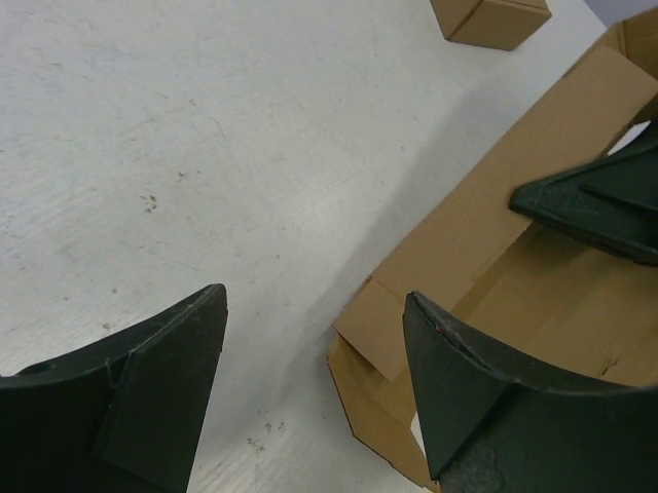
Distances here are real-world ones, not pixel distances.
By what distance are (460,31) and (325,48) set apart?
0.488ft

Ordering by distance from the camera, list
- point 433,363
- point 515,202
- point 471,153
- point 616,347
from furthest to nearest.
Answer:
point 471,153, point 616,347, point 515,202, point 433,363

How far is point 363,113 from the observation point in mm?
330

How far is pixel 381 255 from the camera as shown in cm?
29.1

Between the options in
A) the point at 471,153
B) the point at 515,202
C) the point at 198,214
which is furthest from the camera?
the point at 471,153

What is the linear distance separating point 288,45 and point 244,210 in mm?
153

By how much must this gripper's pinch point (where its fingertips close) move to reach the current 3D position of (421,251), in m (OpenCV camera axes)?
(0.059, -0.017, 0.081)

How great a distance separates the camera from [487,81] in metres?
0.406

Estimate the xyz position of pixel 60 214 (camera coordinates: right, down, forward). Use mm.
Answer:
(-149, -21, 223)

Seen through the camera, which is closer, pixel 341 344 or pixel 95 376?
pixel 95 376

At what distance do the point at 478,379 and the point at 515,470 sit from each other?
1.6 cm

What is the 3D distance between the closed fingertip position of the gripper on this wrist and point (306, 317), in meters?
0.110

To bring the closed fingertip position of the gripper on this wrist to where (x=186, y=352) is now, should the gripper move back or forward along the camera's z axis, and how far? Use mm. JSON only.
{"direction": "back", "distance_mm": 39}

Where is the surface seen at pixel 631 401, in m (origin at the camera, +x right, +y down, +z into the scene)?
(0.030, 0.015, 0.040)

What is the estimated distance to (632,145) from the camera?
0.218 meters

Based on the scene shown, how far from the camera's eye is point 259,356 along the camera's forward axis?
237 millimetres

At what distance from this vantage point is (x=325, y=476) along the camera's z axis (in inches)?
9.03

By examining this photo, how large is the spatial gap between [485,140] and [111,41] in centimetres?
31.4

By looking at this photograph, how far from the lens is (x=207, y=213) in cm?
25.4

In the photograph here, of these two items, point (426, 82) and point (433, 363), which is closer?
point (433, 363)

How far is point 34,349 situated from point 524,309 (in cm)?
31.1

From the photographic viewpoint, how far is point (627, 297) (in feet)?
0.980

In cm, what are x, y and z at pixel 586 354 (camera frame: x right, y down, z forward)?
(19.0, 7.6, 29.3)

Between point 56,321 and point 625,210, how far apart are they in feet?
1.012

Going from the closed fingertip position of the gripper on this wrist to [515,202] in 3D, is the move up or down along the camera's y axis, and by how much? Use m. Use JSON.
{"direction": "up", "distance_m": 0.045}

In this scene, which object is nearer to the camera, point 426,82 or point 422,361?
point 422,361

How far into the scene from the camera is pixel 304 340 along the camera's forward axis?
0.251 meters
